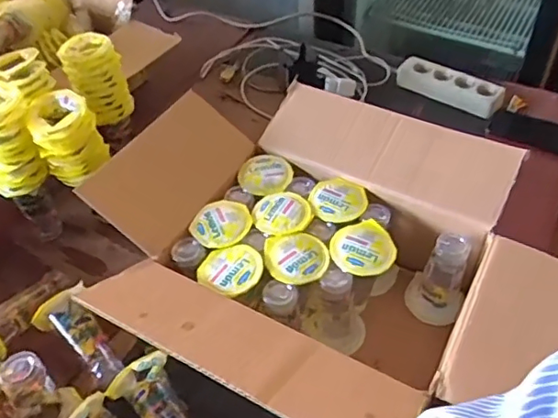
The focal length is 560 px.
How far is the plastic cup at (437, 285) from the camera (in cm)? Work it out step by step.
Edges: (456, 233), (426, 323)
Physical size ~ 11.9 cm
Size in the image = sqrt((456 - 426)**2 + (323 - 233)**2) = 95 px
Depth = focal length * physical size / size in the image = 560 * 11.9 / 95 = 70.1 cm
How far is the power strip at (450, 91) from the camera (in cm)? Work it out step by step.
Edges: (397, 69), (502, 105)
Physical size ~ 21.1 cm
Size in the image = sqrt((502 - 397)**2 + (105 - 69)**2) = 111 px
Depth = focal length * physical size / size in the image = 560 * 21.1 / 111 = 106.5 cm
